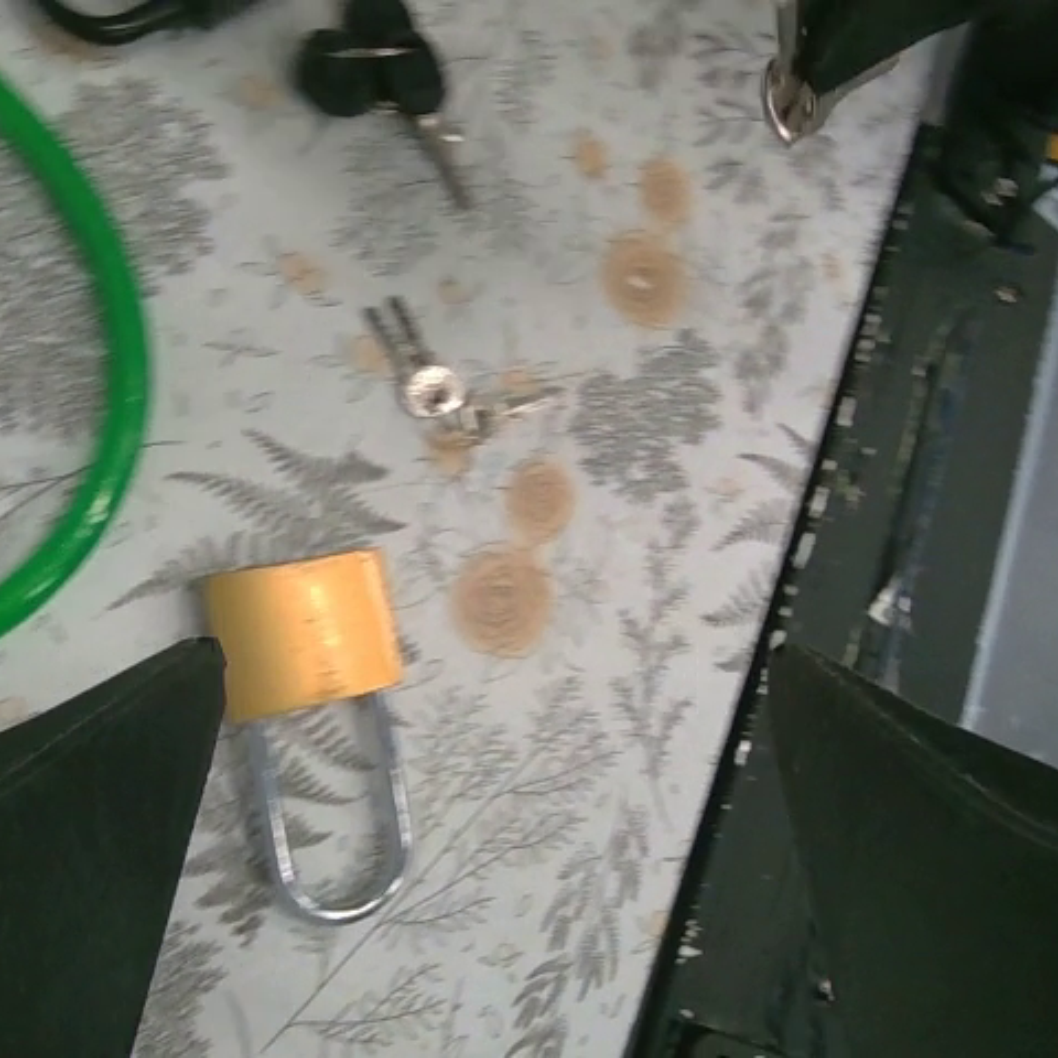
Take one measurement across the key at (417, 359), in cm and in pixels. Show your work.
Real size ~ 4.4 cm
Endpoints: (390, 298), (443, 415)
Apparent size = sqrt((443 - 390)**2 + (415 - 298)**2) = 128 px
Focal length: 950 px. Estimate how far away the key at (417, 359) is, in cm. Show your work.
Depth = focal length * real size / apparent size = 950 * 4.4 / 128 = 32.7 cm
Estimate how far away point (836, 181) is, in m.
0.446
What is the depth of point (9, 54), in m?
0.281
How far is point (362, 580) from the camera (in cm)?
29.9
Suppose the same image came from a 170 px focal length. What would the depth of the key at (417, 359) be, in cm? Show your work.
Depth = focal length * real size / apparent size = 170 * 4.4 / 128 = 5.8 cm
